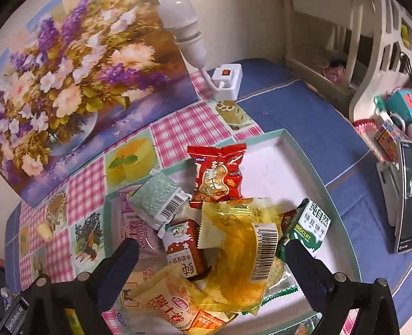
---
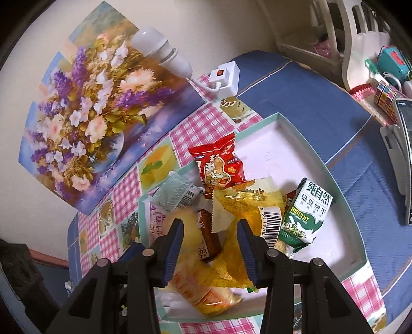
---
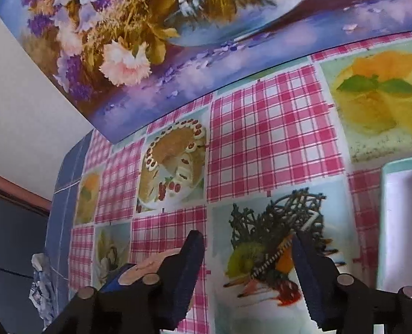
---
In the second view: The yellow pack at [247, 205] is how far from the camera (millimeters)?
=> 141
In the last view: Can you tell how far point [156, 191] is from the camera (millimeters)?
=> 263
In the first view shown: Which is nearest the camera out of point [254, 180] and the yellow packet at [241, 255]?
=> yellow packet at [241, 255]
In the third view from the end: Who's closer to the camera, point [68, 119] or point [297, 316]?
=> point [297, 316]
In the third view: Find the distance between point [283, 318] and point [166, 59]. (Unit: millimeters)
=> 279
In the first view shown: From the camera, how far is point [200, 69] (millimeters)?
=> 219
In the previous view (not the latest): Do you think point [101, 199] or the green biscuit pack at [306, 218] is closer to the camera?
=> green biscuit pack at [306, 218]
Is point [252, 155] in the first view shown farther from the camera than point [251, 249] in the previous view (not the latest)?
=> Yes
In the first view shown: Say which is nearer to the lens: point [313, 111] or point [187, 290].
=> point [187, 290]
